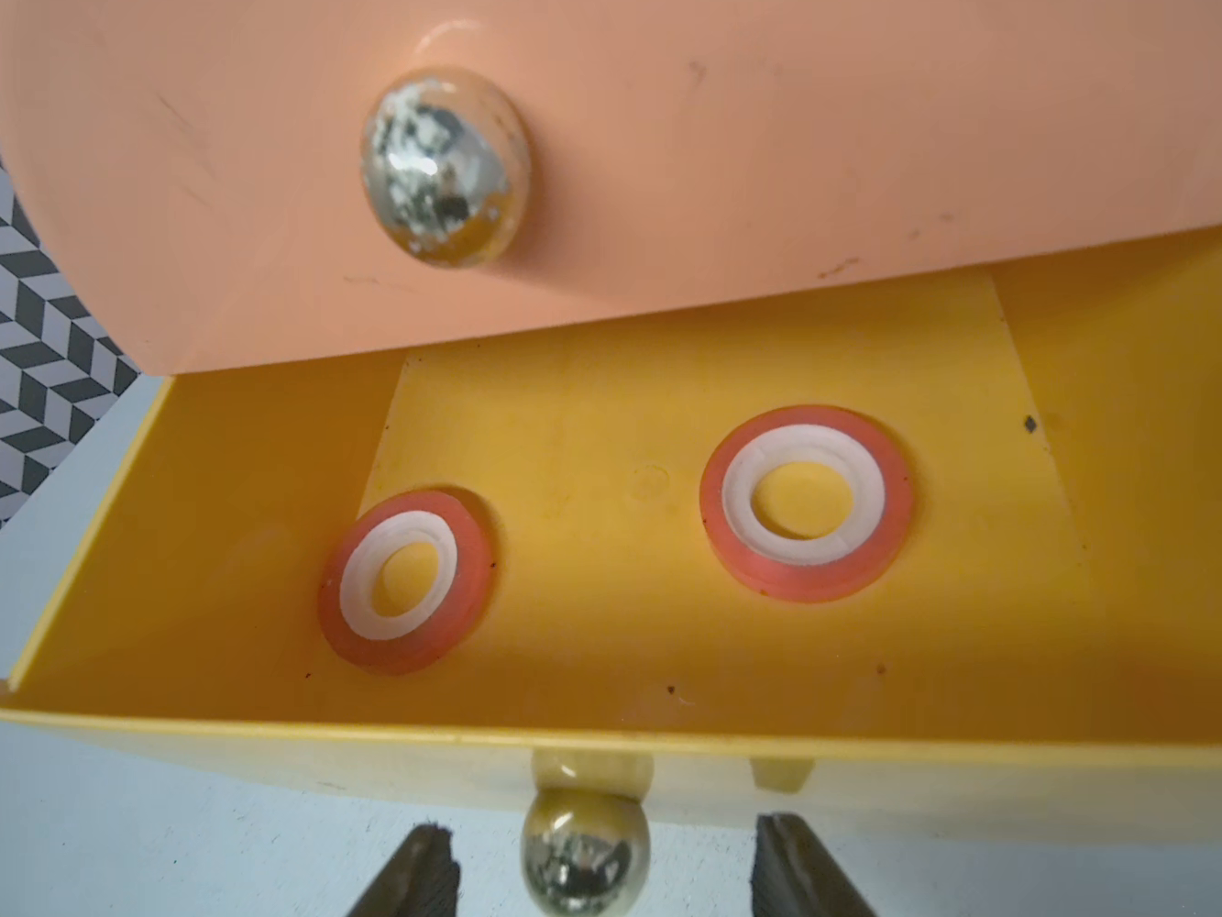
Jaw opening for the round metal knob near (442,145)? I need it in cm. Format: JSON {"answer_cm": 2.0}
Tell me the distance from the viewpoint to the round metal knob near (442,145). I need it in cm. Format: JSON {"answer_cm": 6.9}
